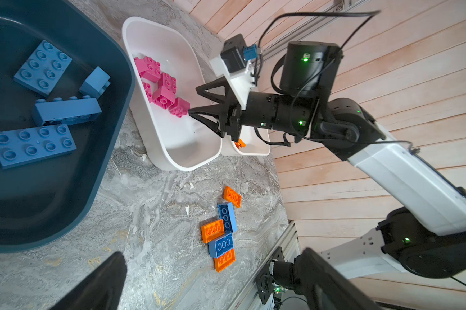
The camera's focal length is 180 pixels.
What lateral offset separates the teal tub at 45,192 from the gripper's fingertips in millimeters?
189 mm to the left
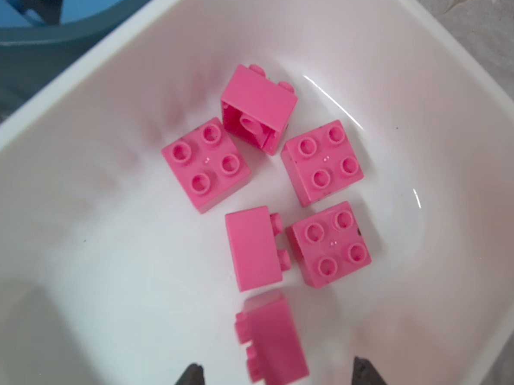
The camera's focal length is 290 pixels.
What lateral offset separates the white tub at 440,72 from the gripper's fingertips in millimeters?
69 mm to the right
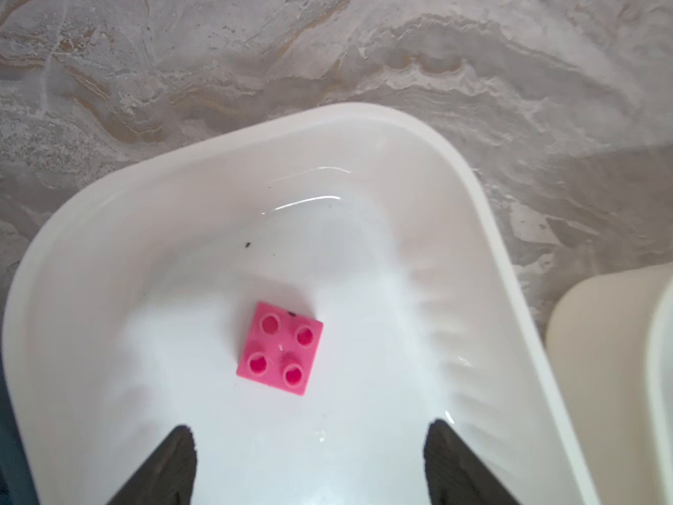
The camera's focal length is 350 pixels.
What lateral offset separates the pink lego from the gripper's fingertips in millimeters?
11 mm to the left
